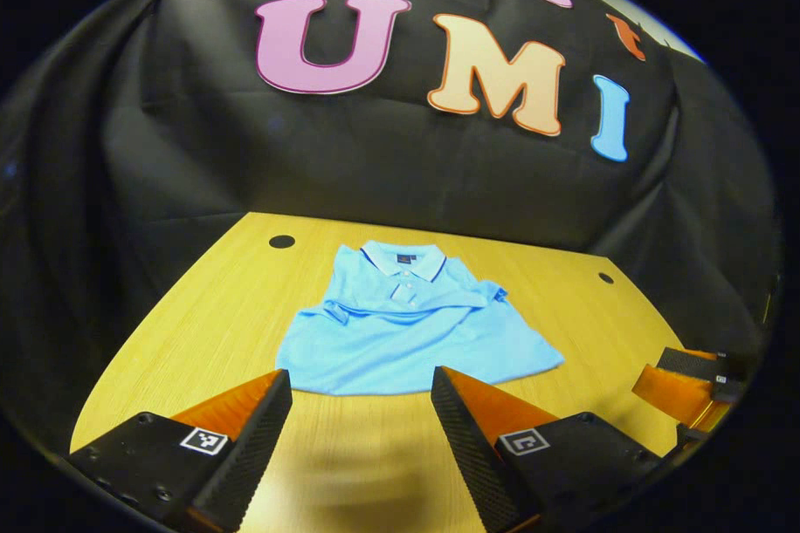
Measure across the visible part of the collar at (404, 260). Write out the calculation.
Physical size ≈ 14.5 cm
Edges: (367, 258), (443, 264)
Apparent size = √((443 - 367)² + (264 - 258)²) = 76 px
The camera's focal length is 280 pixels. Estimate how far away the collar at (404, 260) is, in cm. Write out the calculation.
Depth = focal length · physical size / apparent size = 280 · 14.5 / 76 = 53.4 cm
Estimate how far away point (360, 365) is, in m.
0.305
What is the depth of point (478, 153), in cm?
51.6
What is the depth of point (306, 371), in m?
0.291
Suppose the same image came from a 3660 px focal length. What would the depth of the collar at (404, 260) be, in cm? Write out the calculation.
Depth = focal length · physical size / apparent size = 3660 · 14.5 / 76 = 698.3 cm
